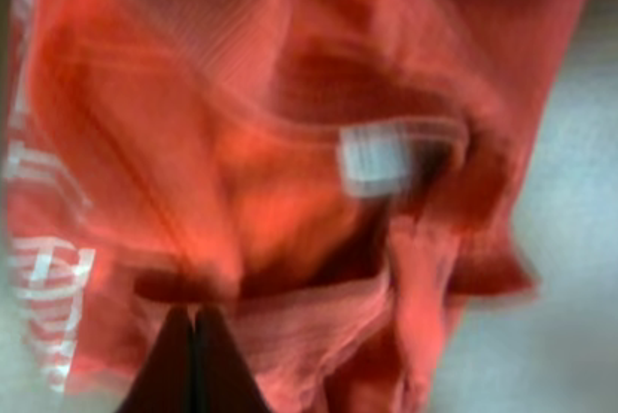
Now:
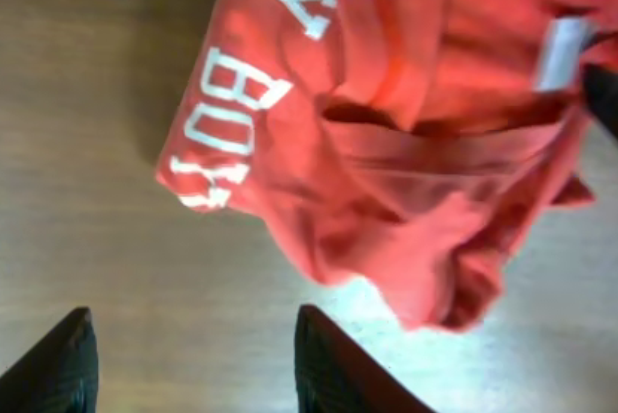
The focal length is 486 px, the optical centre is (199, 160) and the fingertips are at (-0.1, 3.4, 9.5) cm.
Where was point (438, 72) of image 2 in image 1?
[242, 212]
